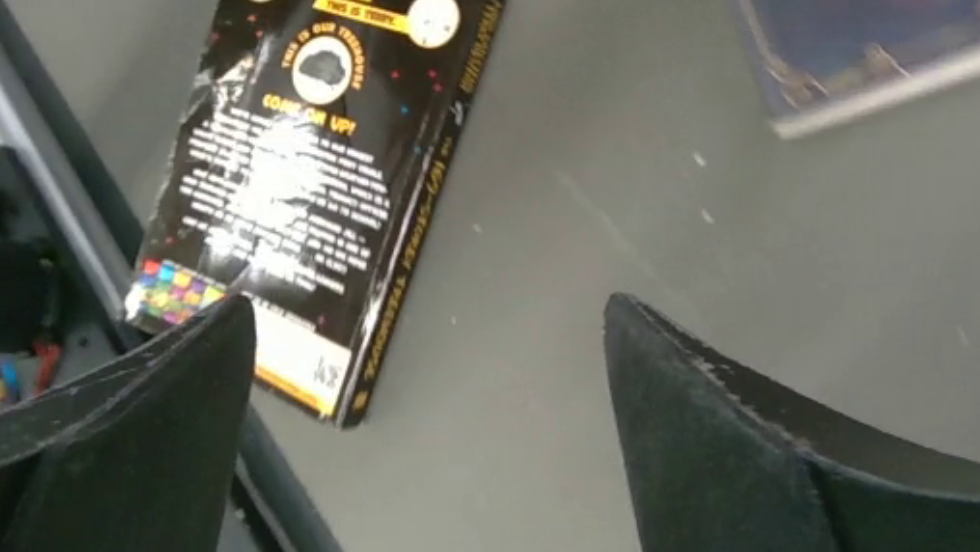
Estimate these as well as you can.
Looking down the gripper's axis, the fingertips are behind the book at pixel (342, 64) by 7.1 inches.
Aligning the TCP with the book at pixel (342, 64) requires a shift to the left.
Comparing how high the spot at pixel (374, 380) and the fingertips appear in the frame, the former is lower.
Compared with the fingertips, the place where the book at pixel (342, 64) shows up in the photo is higher.
